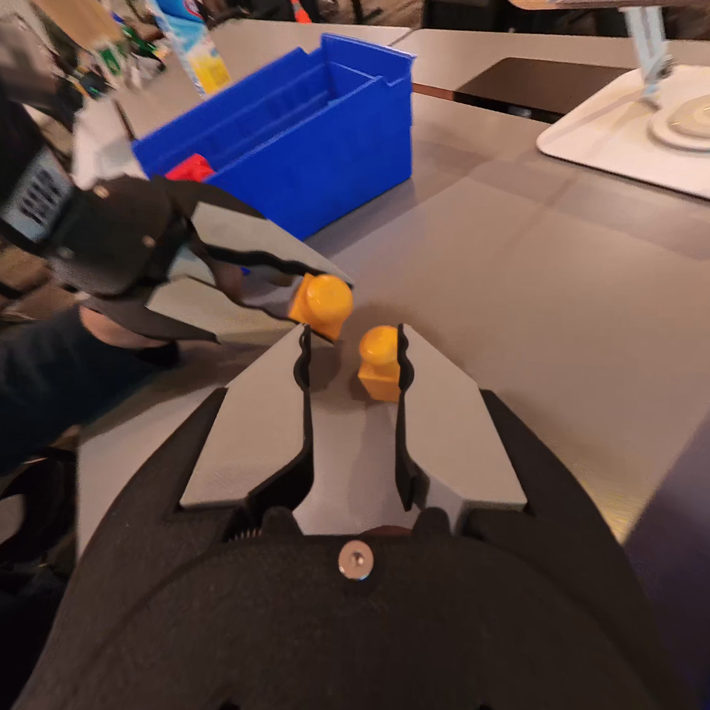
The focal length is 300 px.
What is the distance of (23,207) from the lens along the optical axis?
0.137 metres

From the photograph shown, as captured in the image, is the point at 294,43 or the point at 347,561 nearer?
the point at 347,561

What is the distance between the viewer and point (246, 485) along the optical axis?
0.065 m

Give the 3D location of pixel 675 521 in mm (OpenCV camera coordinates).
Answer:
(153, 79, 142)

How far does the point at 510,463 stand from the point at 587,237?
0.252 meters

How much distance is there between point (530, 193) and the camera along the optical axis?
0.911 ft

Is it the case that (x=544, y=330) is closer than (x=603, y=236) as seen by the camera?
Yes

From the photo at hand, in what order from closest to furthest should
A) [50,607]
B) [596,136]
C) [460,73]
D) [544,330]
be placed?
[544,330] < [596,136] < [50,607] < [460,73]

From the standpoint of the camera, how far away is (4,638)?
0.929 ft

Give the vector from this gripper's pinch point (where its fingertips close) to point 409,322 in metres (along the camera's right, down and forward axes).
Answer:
(0.045, -0.012, 0.091)

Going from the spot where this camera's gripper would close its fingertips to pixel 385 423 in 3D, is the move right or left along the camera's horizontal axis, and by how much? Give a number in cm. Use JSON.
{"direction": "right", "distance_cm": 2.2}

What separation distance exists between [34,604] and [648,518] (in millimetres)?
562

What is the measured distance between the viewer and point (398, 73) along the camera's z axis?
0.279 m

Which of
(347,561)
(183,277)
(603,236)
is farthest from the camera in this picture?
(603,236)

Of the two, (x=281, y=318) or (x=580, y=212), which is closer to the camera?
(x=281, y=318)

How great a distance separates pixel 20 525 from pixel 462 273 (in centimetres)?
65.4

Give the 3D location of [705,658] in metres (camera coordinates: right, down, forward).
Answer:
(0.141, 0.122, 0.120)

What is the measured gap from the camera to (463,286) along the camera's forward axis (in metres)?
0.247

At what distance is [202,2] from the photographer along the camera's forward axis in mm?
3594

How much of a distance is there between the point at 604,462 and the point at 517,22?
1.646 meters

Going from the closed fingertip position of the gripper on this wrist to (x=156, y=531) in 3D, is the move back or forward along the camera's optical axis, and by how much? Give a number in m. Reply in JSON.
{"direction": "back", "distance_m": 0.095}

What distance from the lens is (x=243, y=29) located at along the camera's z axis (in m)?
1.073

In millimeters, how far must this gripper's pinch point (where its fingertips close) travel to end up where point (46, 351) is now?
275

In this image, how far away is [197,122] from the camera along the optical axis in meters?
0.375

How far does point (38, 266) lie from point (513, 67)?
3.622 meters

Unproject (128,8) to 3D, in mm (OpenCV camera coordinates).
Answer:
(-3020, -4615, 3965)

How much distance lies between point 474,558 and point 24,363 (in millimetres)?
355
